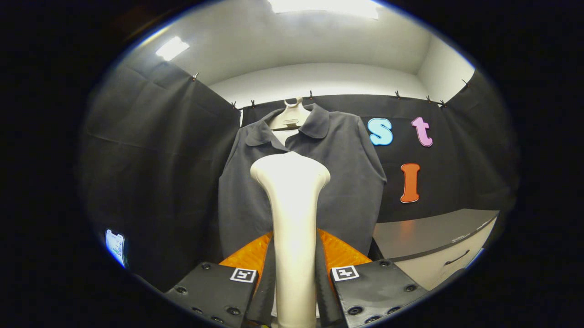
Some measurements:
Judging by eye, the dark grey collared shirt at (337, 181) is 34 centimetres from the camera.
The white garment steamer at (291, 200) has a depth from the camera of 13 centimetres.
Judging by eye, point (381, 118) is 100 centimetres from the camera.
Of point (358, 254) and point (270, 184), the camera is farther from point (270, 184).
The camera sees point (335, 90) at a depth of 193 centimetres.
Point (306, 115) appears at a camera distance of 44 centimetres.
The vector from point (358, 254) to the white garment steamer at (291, 200) has a length of 8 centimetres.
The picture puts point (186, 209) at a depth of 67 centimetres.
